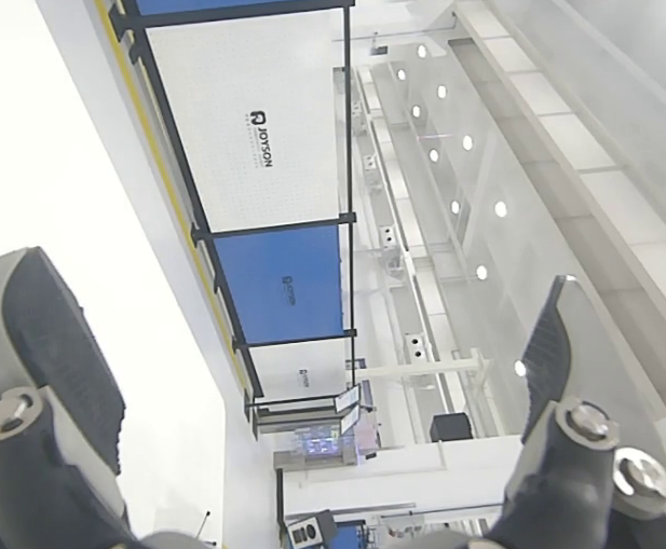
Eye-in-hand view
In three-dimensional space, how far apart are pixel (12,292) and pixel (605,153)? Tell me briefly. Answer: About 542cm.
Find the depth of pixel (605,153). Tell me briefly. Answer: Roughly 467cm.
Give me the range from the camera to pixel (12,292). Answer in a sentence. Answer: It's 9cm away.
Give me the depth of pixel (378,251). Answer in a sentence. Answer: It's roughly 600cm from the lens.
